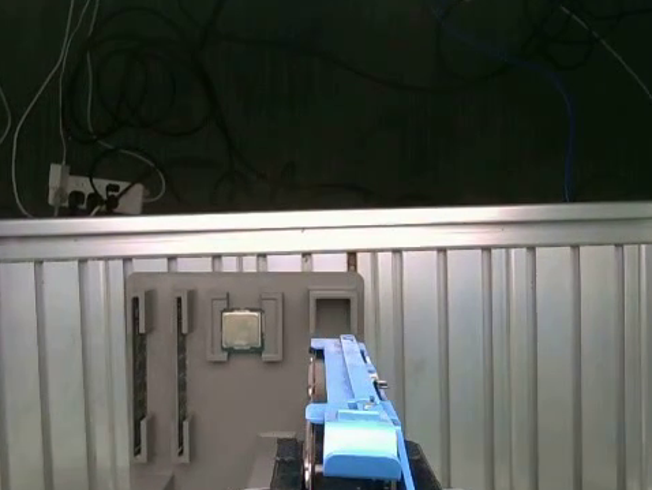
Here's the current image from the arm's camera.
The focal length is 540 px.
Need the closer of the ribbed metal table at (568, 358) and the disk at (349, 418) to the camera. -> the disk
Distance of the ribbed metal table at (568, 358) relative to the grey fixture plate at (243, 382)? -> about 11.5 inches
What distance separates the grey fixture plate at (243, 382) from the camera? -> about 18.5 inches
